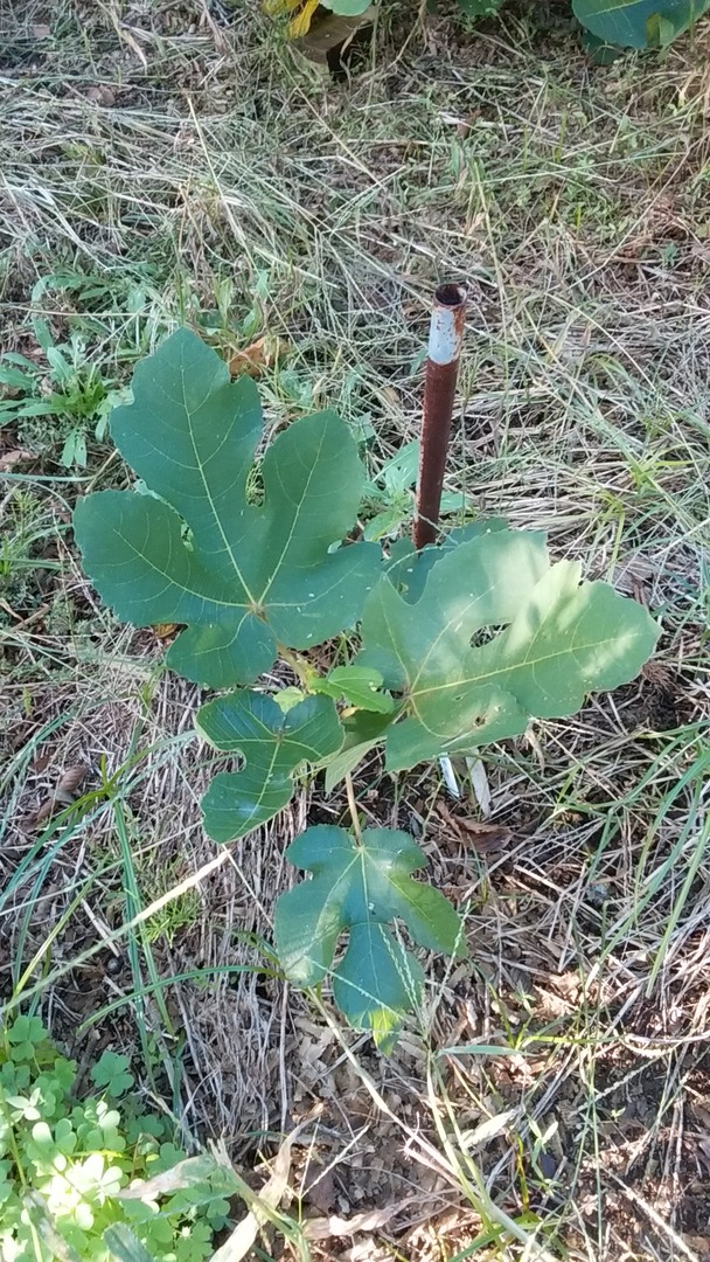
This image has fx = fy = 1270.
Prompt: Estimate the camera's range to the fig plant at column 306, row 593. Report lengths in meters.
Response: Roughly 0.999 meters.

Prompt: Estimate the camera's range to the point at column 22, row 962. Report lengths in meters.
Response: Roughly 1.163 meters.

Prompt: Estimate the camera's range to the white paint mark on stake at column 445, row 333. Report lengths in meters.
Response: Roughly 0.894 meters.

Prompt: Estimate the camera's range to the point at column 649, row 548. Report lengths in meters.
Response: Roughly 1.287 meters.

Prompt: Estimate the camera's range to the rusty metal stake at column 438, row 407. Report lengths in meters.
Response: Roughly 0.964 meters.

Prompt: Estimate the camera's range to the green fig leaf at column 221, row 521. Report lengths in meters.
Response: Roughly 0.996 meters.

